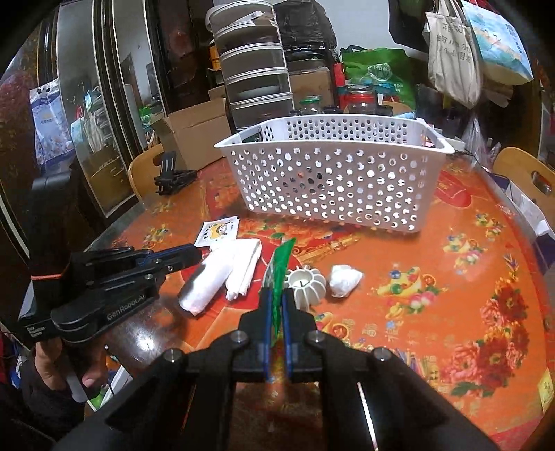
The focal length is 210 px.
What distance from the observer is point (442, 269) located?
19.2cm

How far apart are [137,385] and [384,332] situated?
18.8 centimetres

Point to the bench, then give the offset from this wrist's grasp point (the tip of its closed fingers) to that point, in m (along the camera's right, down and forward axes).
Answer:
(434, 278), offset (0.177, 0.007, 0.059)

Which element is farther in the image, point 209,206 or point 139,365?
point 209,206

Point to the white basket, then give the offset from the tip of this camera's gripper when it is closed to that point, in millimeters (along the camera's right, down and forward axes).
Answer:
(333, 173), offset (63, -107, 91)

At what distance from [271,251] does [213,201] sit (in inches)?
8.23

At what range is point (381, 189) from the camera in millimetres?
209

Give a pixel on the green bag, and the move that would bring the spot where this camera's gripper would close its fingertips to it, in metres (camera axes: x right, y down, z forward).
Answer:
[380, 75], offset (0.529, -0.863, 0.613)

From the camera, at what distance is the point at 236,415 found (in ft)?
0.42

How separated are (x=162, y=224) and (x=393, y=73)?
1.20 meters

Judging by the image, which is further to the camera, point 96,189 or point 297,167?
point 96,189

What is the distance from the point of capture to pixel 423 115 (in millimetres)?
796

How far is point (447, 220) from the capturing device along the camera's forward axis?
0.817 ft

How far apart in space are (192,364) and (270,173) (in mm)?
233

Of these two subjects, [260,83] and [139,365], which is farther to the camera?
[260,83]

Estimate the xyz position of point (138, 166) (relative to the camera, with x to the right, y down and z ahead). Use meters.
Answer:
(-0.481, -0.256, 0.608)

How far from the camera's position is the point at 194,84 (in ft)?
3.28

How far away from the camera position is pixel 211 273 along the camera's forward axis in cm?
21.7

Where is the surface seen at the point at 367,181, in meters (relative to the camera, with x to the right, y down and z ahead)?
(0.099, -0.062, 0.209)

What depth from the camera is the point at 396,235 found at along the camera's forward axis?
0.25 meters
